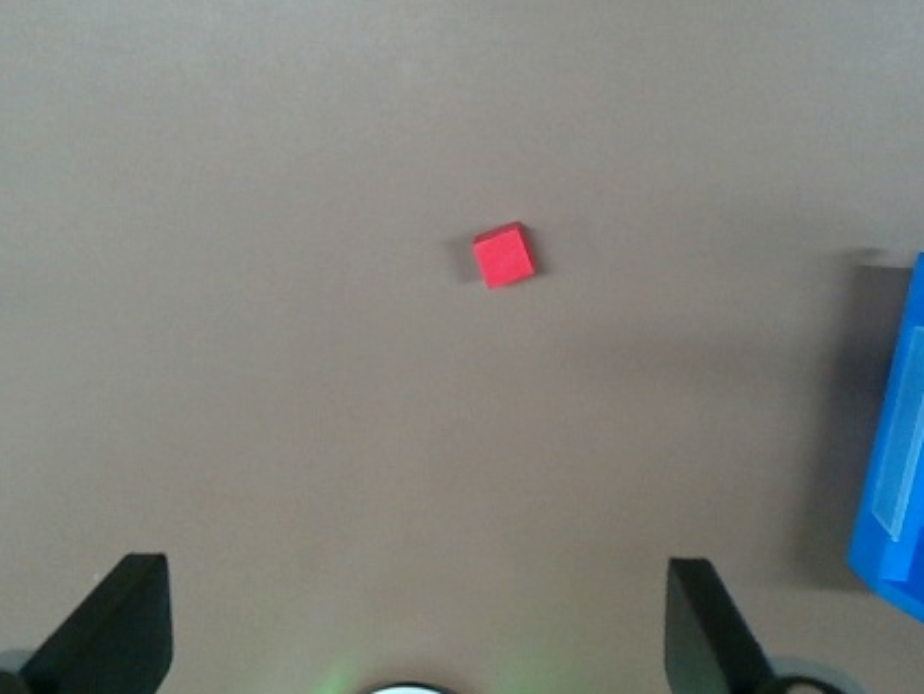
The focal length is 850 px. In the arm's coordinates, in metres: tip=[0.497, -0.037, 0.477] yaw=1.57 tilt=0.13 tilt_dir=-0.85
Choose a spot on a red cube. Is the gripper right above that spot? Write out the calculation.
Red cube: at (505, 257)
Going straight down, the gripper lands at: (518, 272)
Offset right in the image ≈ -0.009 m
Offset up in the image ≈ 0.011 m
Image right, in the arm's axes = (cos(yaw), sin(yaw)) = (cos(1.57), sin(1.57)) = (0.001, 1.000)
Image up, in the arm's axes = (-sin(yaw), cos(yaw)) = (-1.000, 0.001)
Move = offset right × image right + offset up × image up = -0.009 × (0.001, 1.000) + 0.011 × (-1.000, 0.001) = (-0.011, -0.009) m
Target = tip + move = (0.497, -0.037) + (-0.011, -0.009) = (0.486, -0.046) m
Length of the move = √((-0.011)² + (-0.009)²) = 0.014 m
Lined up (within 0.02 m)? 0.014 < 0.02, so yes
